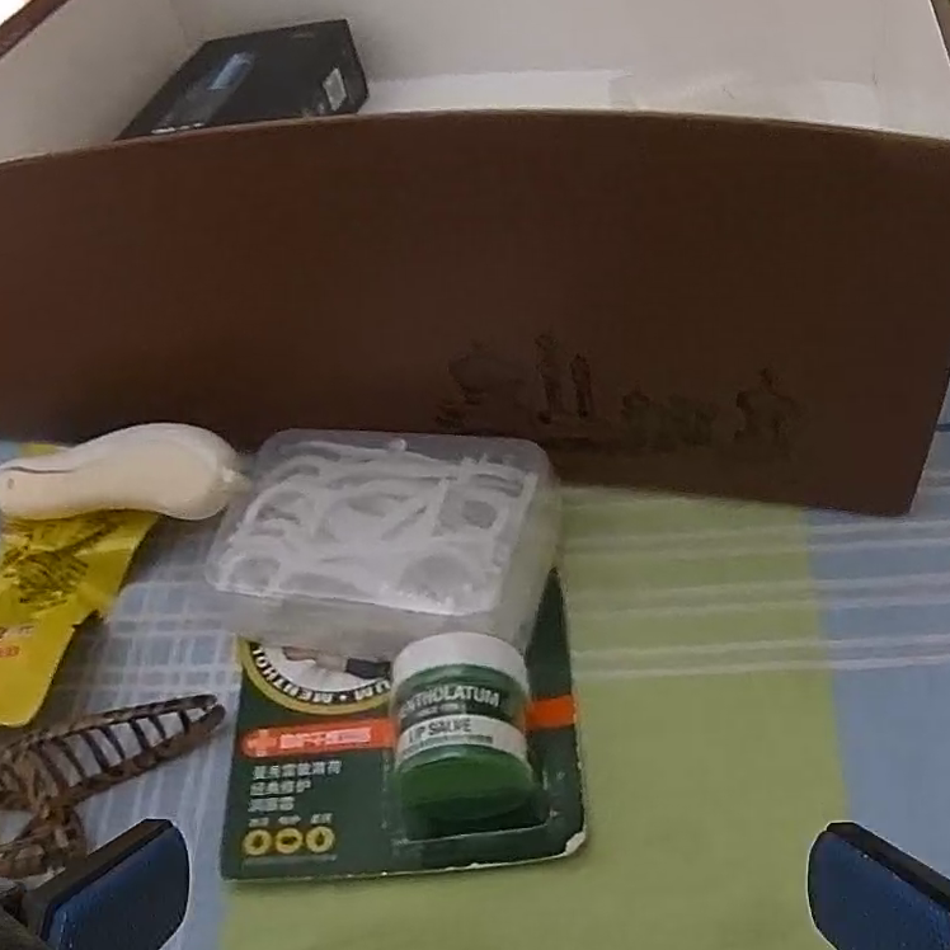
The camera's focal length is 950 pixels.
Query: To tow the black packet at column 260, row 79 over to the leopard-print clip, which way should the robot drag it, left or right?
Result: left
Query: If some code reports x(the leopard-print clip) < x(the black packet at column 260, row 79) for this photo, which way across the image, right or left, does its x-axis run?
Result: right
